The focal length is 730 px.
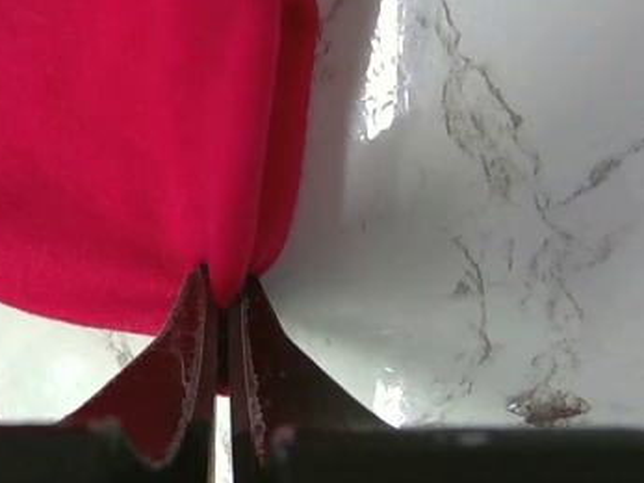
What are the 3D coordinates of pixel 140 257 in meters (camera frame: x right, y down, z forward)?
(-0.038, 0.003, 0.148)

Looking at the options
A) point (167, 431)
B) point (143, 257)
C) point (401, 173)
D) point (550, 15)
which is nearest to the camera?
point (167, 431)

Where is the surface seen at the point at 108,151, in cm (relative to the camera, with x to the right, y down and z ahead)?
(-4.2, -1.8, 13.9)

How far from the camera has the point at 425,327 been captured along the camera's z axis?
138 millimetres

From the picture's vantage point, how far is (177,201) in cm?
13.7

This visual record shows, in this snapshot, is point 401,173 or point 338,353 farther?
point 338,353

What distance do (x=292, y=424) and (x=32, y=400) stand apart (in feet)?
0.519

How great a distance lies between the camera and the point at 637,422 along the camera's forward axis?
12.8 cm

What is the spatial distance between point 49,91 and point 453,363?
0.308 ft

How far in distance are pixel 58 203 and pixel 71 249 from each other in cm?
1.1

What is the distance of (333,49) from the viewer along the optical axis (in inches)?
4.73

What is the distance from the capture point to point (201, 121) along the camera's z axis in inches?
4.94

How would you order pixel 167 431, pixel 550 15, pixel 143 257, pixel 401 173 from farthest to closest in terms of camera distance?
pixel 143 257 → pixel 401 173 → pixel 550 15 → pixel 167 431

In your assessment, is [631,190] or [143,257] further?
[143,257]

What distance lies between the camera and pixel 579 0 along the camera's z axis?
10.2 centimetres

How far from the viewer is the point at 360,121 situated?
0.407 ft

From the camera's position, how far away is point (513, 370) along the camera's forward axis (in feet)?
0.439

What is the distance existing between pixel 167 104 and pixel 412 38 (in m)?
0.045

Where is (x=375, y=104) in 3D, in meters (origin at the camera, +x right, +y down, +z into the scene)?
(0.009, -0.023, 0.122)

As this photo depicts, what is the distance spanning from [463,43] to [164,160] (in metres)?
0.058

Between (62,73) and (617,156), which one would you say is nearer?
(617,156)

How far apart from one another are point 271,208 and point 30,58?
57 millimetres

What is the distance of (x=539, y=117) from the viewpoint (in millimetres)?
112
